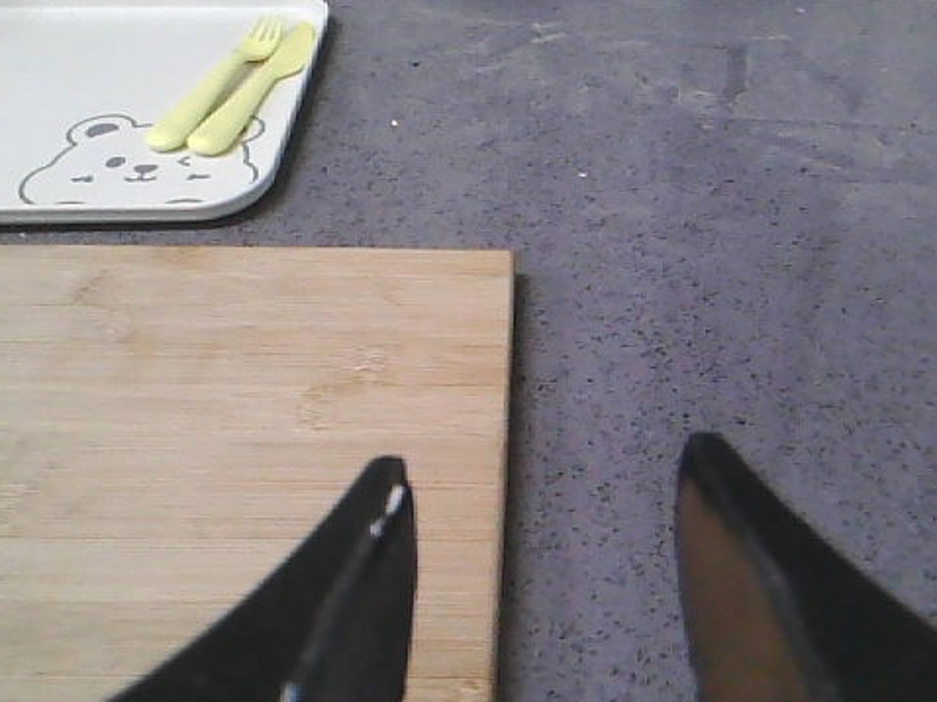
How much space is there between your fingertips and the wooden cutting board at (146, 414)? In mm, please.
The straight-line distance between the gripper tips and the wooden cutting board at (146, 414) is 268 mm.

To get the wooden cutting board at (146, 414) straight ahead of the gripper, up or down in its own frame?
In gripper coordinates, the vertical direction toward the wooden cutting board at (146, 414) is down.

